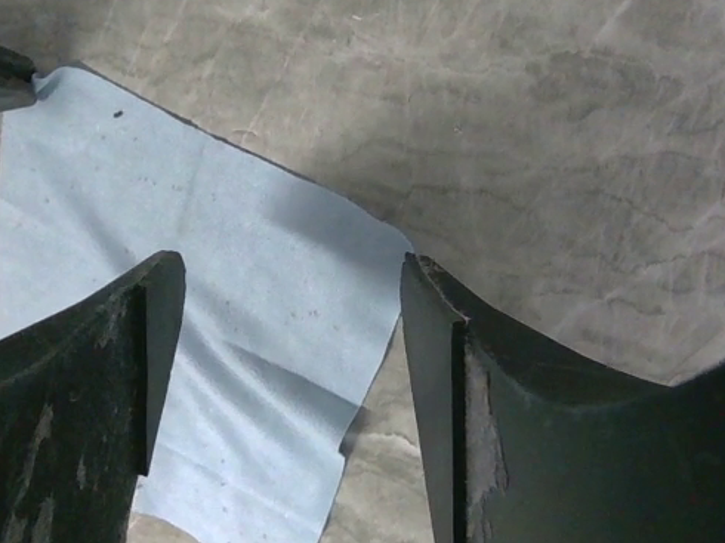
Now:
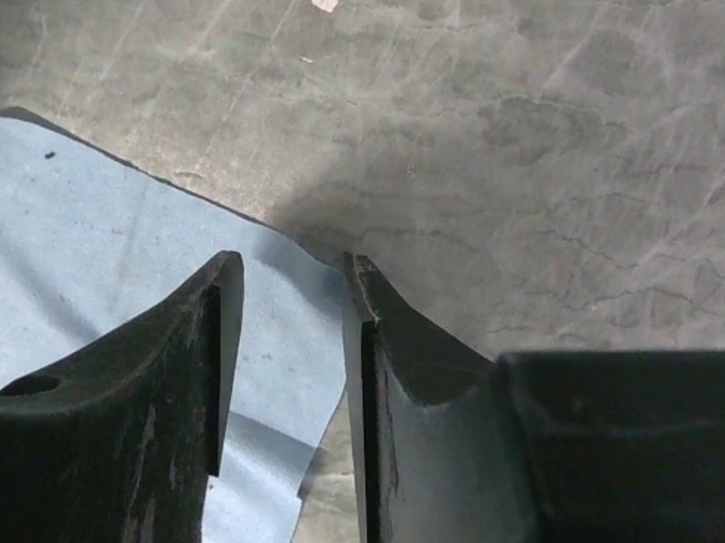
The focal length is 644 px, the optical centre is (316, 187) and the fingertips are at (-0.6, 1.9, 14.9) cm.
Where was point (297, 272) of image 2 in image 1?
[343, 228]
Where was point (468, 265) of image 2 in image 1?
[514, 224]
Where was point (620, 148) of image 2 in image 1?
[675, 104]
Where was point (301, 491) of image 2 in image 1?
[342, 449]
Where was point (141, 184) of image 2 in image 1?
[199, 142]
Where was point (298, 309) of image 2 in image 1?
[342, 267]
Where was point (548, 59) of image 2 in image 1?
[598, 12]
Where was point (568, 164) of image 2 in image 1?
[619, 121]
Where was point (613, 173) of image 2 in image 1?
[666, 130]
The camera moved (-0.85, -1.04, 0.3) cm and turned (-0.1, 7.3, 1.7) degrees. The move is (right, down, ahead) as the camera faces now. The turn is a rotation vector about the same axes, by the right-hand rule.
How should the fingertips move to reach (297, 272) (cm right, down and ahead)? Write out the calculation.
In image 1: (343, 228)
Lens distortion: small
With the camera's turn undone = (343, 228) rotated by (0.1, -7.3, -1.7) degrees = (262, 227)
Disparity in y = 227 - 272 = -45 px
Pixels from centre = 227 - 187 = 40 px
Depth = (focal length × move down - pixels from centre × move ahead) / disparity = (644 × (-1.04) - 40 × 0.3) / (-45) = (-669.76 - 12) / (-45) = -681.76 / (-45) = 15.2 cm
Right of the camera = (x - centre x) × depth / focal length = (297 - 316) × 15.2 / 644 = -0.4 cm
Down from the camera = (y - centre y) × depth / focal length = (272 - 187) × 15.2 / 644 = 2.0 cm
From the fingertips = (right, down, depth) - fingertips = (-0.4, 2.0, 15.2) - (-0.6, 1.9, 14.9) = (0.2, 0.1, 0.3) cm
Is that point where the fingertips would close? yes
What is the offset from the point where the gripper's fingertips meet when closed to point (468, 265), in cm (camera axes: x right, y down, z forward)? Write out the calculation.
In image 1: (514, 224)
Lens distortion: small
With the camera's turn undone = (514, 224) rotated by (0.1, -7.3, -1.7) degrees = (428, 217)
Disparity in y = 217 - 265 = -48 px
Pixels from centre = 217 - 187 = 30 px
Depth = (focal length × move down - pixels from centre × move ahead) / disparity = (644 × (-1.04) - 30 × 0.3) / (-48) = (-669.76 - 9) / (-48) = -678.76 / (-48) = 14.1 cm
Right of the camera = (x - centre x) × depth / focal length = (468 - 316) × 14.1 / 644 = 3.3 cm
Down from the camera = (y - centre y) × depth / focal length = (265 - 187) × 14.1 / 644 = 1.7 cm
From the fingertips = (right, down, depth) - fingertips = (3.3, 1.7, 14.1) - (-0.6, 1.9, 14.9) = (3.9, -0.2, -0.8) cm
Is that point where the fingertips would close? maybe
